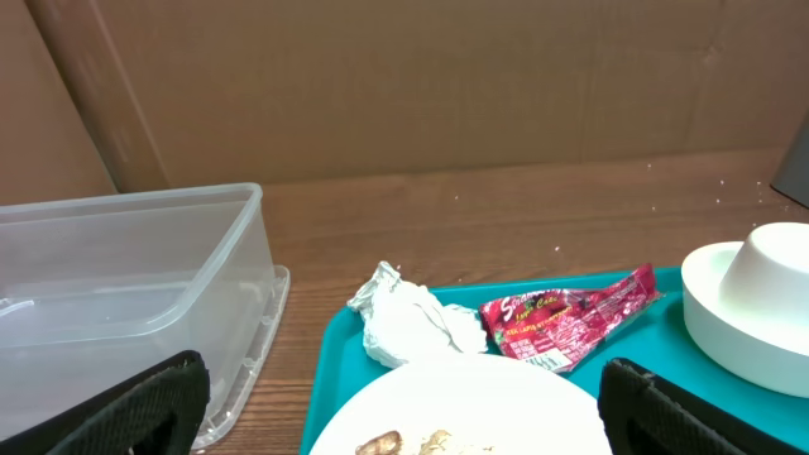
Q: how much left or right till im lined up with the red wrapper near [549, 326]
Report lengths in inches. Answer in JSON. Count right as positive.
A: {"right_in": 4.2}
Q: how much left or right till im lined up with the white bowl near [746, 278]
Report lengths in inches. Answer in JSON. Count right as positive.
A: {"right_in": 8.4}
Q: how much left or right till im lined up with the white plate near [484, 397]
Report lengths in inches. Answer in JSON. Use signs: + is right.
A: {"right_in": 2.0}
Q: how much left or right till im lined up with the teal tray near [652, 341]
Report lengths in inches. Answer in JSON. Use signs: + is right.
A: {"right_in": 7.2}
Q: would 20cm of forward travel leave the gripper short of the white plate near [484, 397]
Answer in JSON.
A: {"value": false}
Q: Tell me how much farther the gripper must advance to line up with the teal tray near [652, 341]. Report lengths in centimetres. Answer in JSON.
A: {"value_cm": 16.2}
